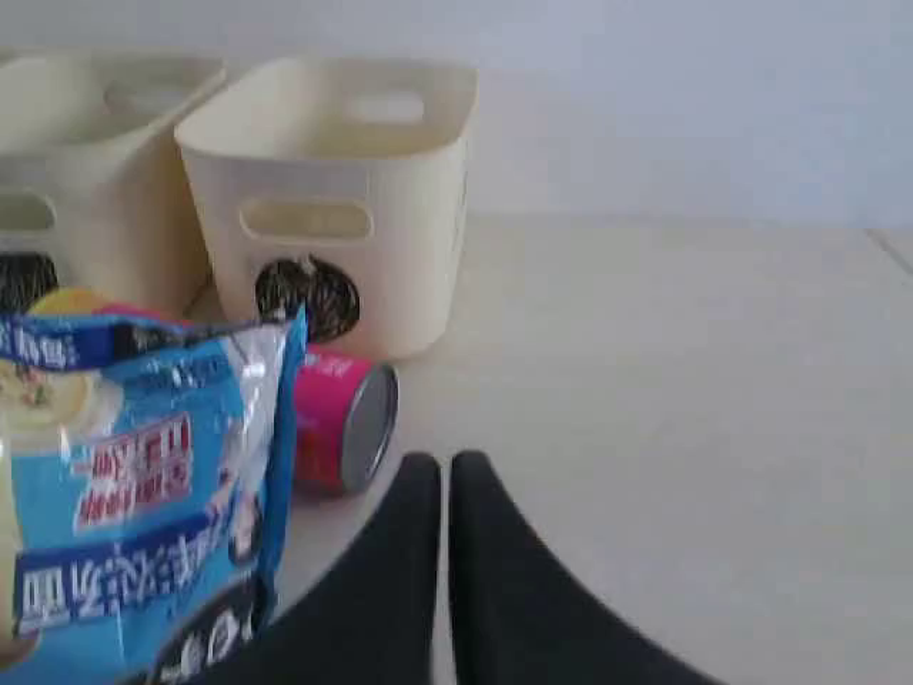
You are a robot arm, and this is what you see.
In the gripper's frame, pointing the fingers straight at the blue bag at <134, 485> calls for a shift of 10.6 centimeters to the left and 6.7 centimeters down.
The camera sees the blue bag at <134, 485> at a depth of 23.9 centimeters.
